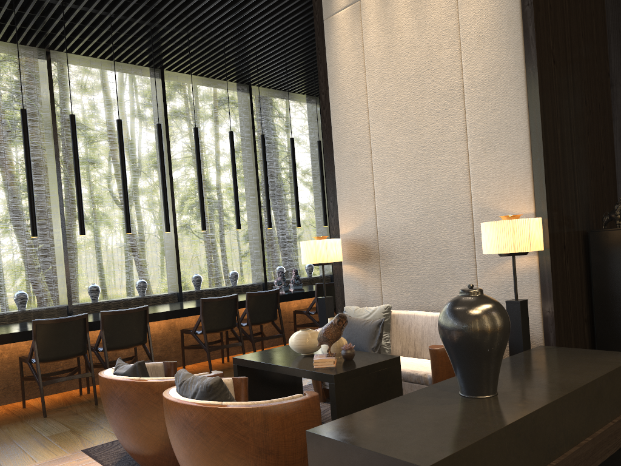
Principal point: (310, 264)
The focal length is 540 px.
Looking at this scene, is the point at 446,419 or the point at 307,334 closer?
the point at 446,419

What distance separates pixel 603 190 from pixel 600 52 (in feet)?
3.61

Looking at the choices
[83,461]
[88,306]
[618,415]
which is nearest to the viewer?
[618,415]

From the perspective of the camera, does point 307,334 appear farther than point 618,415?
Yes

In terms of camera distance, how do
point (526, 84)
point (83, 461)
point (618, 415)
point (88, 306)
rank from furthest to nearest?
point (88, 306) > point (526, 84) > point (83, 461) > point (618, 415)

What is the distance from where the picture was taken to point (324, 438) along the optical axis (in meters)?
2.01

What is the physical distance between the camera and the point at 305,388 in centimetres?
482

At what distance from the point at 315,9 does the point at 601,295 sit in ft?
11.7

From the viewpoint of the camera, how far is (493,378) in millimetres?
2336

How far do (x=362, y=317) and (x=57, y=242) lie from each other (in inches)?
168

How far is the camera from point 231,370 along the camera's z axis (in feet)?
19.2

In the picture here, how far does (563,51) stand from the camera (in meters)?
3.82

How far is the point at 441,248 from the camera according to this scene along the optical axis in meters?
4.26

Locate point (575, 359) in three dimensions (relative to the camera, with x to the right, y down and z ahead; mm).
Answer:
(1439, 513, 2912)

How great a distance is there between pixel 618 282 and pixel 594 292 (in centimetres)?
18

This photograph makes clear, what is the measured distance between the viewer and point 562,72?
150 inches

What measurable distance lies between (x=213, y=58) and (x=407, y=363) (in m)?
5.28

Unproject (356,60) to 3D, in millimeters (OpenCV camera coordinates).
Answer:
(408, -1823, 4790)

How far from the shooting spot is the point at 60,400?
201 inches

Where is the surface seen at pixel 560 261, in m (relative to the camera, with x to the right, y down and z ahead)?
(1.71, -0.02, 3.68)

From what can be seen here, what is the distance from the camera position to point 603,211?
4.19 metres

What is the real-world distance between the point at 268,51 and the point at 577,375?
6.03 meters

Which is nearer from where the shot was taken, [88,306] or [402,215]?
[402,215]
